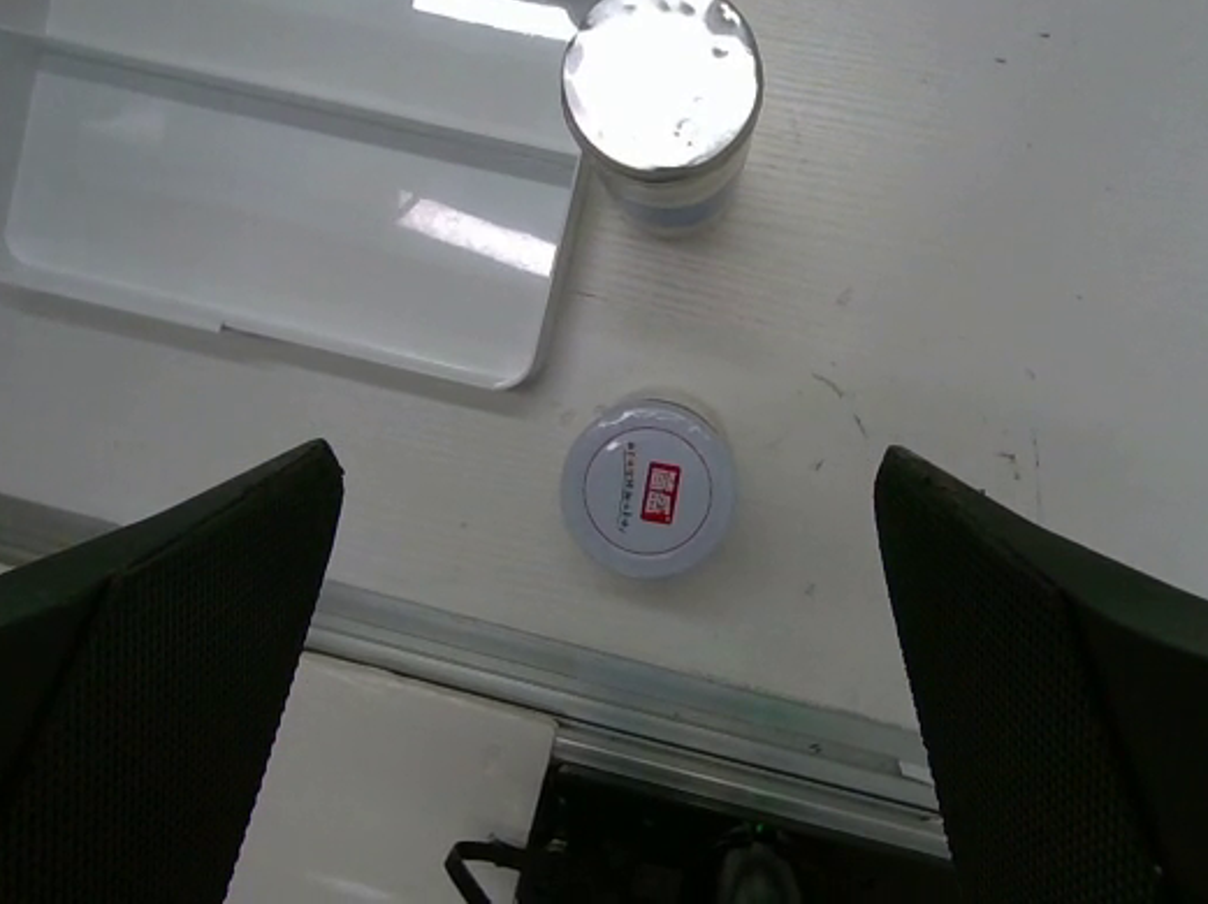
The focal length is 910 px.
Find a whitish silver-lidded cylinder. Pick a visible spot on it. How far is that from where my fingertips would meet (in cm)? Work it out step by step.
Where the fingertips would meet: at (604, 462), depth ≈ 14.9 cm
Whitish silver-lidded cylinder: at (666, 79), depth ≈ 25.9 cm
Forward = object depth - fingertip depth = 25.9 - 14.9 = 11.0 cm
Right of the fingertips ≈ 1.3 cm
Down from the fingertips ≈ -9.7 cm
Distance = √(forward² + right² + down²) = √(11.0² + 1.3² + (-9.7)²) = 14.7 cm
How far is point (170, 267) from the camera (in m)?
0.42
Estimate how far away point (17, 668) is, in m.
0.07
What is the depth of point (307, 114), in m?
0.41
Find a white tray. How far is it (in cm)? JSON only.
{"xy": [258, 105], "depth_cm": 41.3}
